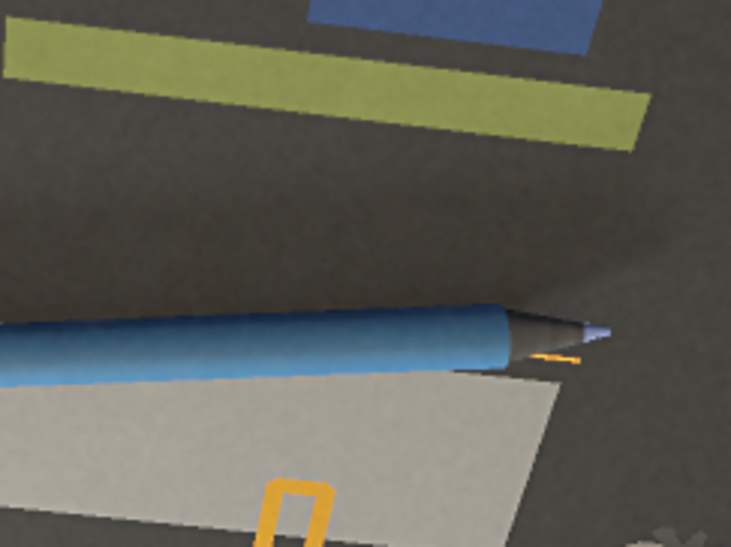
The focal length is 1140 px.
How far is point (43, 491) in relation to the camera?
7.84 inches

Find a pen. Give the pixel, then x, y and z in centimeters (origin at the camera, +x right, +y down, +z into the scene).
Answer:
[157, 350], at (-3.2, 1.2, 17.6)

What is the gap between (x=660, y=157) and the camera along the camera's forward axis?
18.2 centimetres

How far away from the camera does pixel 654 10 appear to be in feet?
0.557

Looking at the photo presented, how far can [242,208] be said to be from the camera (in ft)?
0.579

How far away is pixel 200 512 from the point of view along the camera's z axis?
20.6 centimetres

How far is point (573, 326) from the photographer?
188 mm

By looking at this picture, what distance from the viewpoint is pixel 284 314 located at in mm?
182

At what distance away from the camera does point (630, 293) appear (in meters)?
0.194
